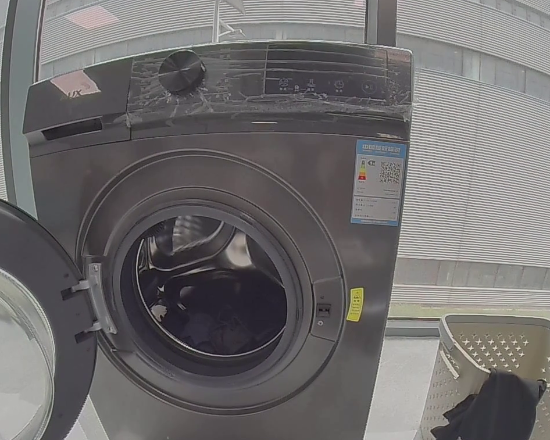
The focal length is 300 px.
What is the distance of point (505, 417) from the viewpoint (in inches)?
14.87

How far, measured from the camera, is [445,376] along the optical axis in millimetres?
551

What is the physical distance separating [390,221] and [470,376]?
363 mm

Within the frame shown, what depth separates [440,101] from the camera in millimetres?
1045

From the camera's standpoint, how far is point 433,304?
1.202 meters

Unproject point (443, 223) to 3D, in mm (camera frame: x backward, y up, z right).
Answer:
(-1132, 11, 677)

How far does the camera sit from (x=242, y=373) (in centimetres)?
47.1

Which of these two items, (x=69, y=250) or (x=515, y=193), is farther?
(x=515, y=193)

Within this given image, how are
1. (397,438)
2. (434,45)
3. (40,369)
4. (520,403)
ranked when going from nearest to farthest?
(40,369)
(520,403)
(397,438)
(434,45)

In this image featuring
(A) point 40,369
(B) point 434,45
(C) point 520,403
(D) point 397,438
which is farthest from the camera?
(B) point 434,45

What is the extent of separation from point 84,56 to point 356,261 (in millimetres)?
1406

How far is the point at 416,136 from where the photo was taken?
3.544ft

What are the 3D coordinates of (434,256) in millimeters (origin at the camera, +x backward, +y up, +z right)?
(-1161, -128, 664)

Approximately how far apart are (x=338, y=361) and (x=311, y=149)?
0.323 m

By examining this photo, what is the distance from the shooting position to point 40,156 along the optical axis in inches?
17.32

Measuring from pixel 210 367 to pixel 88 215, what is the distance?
1.107 ft

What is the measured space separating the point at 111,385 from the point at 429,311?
1253mm

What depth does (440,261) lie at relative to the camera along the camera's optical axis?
1.165 metres

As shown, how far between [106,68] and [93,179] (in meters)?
0.162

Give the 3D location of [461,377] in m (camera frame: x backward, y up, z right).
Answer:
(-0.475, -0.298, 0.373)

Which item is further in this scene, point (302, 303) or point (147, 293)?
point (147, 293)

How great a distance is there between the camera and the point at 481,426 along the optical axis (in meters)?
0.387
